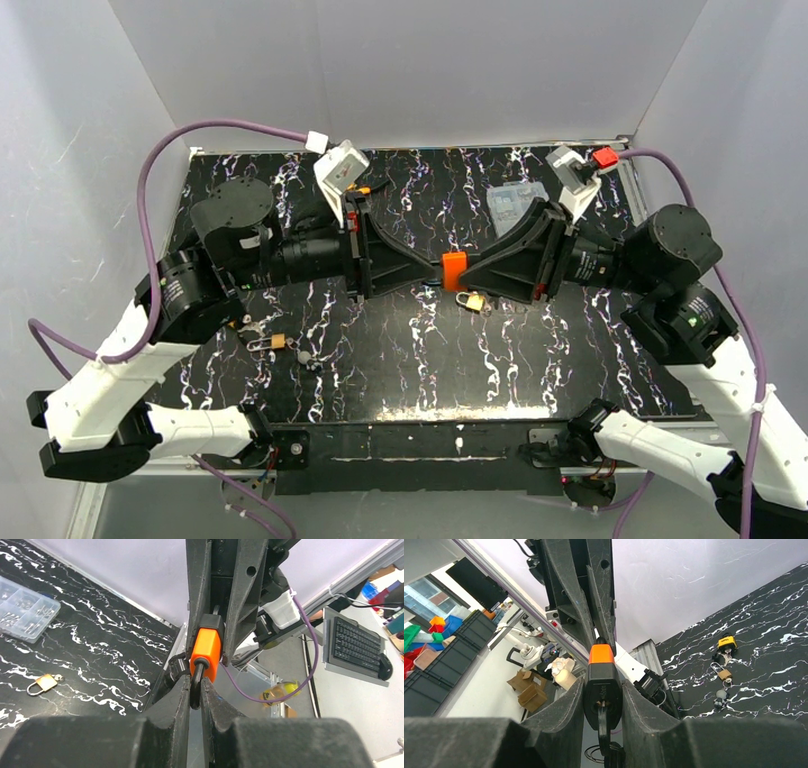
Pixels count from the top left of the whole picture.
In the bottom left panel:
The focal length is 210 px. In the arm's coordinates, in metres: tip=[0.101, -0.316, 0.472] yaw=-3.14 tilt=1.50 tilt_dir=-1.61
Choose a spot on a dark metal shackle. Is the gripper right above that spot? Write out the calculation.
Dark metal shackle: at (193, 682)
Spot straight below the gripper: (89, 759)
Error right in the picture ≈ -0.005 m, ignoring height (the point only appears right of the landing spot because of the viewpoint)
Error up in the picture ≈ -0.007 m, ignoring height (the point only appears above the landing spot because of the viewpoint)
Picture right, in the arm's axes = (cos(yaw), sin(yaw)) = (cos(-3.14), sin(-3.14)) = (-1.000, -0.002)
Picture up, in the arm's axes = (-sin(yaw), cos(yaw)) = (0.002, -1.000)
Move = error right × picture right + error up × picture up = -0.005 × (-1.000, -0.002) + (-0.007) × (0.002, -1.000) = (0.005, 0.007) m
Target = tip + move = (0.101, -0.316) + (0.005, 0.007) = (0.106, -0.309) m
Distance to move = √(0.005² + 0.007²) = 0.009 m
Lined up (within 0.02 m)? 0.009 < 0.02, so yes
